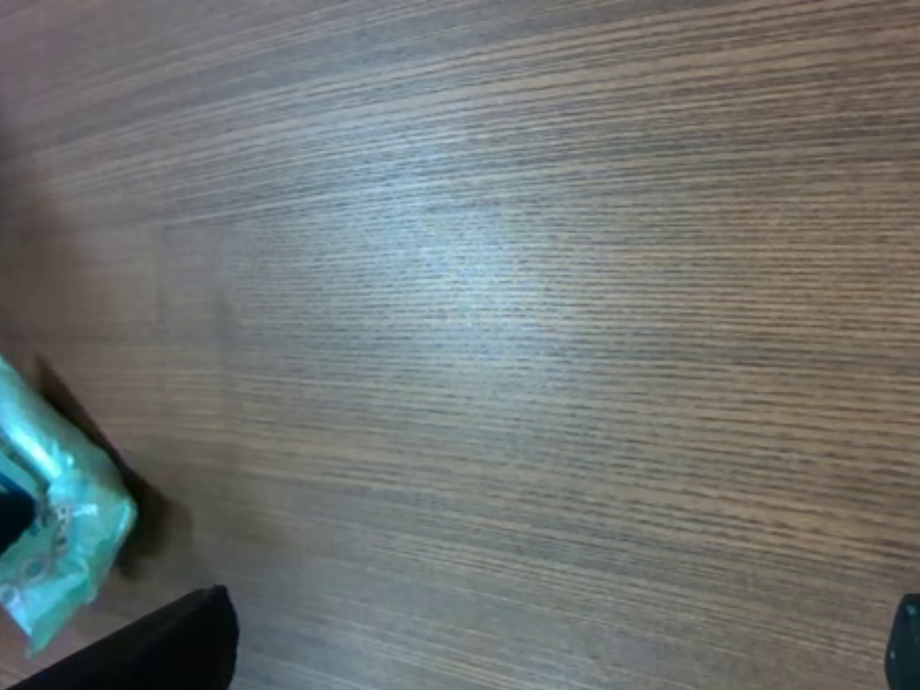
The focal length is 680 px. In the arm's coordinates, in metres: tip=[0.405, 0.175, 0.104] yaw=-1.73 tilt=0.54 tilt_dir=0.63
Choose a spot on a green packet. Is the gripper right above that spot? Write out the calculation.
Green packet: pixel (15, 451)
Going straight down, the gripper lands at: (714, 474)
Gap right in the picture ≈ -0.316 m
Gap up in the picture ≈ -0.015 m (measured parallel to the ground, though from here the point appears above the landing spot)
Picture right, in the arm's axes = (cos(yaw), sin(yaw)) = (cos(-1.73), sin(-1.73)) = (-0.159, -0.987)
Picture up, in the arm's axes = (-sin(yaw), cos(yaw)) = (0.987, -0.159)
Move = gap right × picture right + gap up × picture up = -0.316 × (-0.159, -0.987) + (-0.015) × (0.987, -0.159) = (0.035, 0.314) m
New position = tip + move = (0.405, 0.175) + (0.035, 0.314) = (0.440, 0.489) m
Length of the move = √(0.035² + 0.314²) = 0.316 m
Lined up (within 0.02 m)? 0.316 ≥ 0.02, so no
